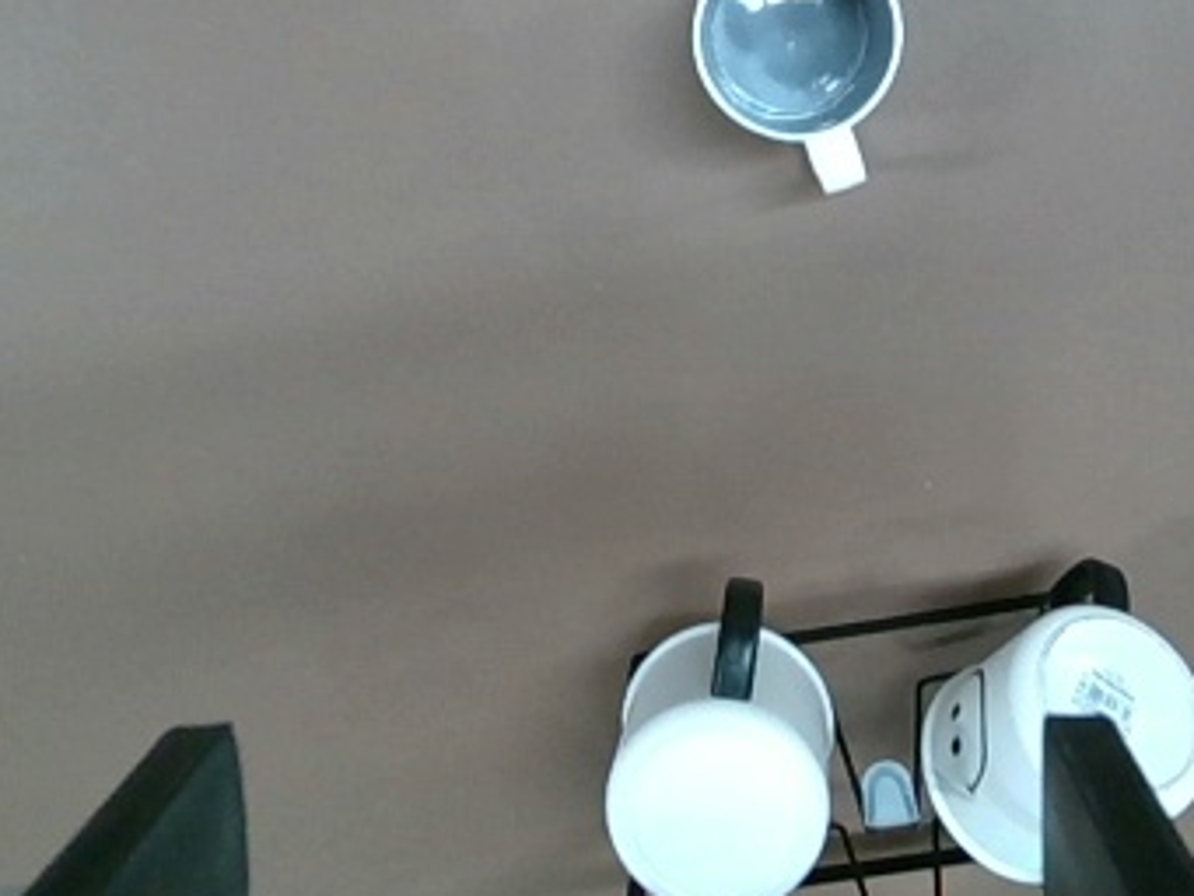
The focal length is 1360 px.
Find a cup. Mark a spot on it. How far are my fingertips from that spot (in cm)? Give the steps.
Where the fingertips would meet: at (644, 743), depth: about 16.4 cm
Cup: at (800, 19), depth: about 60.8 cm
Forward = object depth - fingertip depth = 60.8 - 16.4 = 44.4 cm
Right of the fingertips: about 4.1 cm
Down from the fingertips: about -16.3 cm
Total distance = sqrt(forward^2 + right^2 + down^2) = sqrt(44.4^2 + 4.1^2 + (-16.3)^2) = 47.5 cm
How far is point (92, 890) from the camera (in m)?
0.12
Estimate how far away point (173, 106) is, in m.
0.63
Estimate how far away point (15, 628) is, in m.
0.68
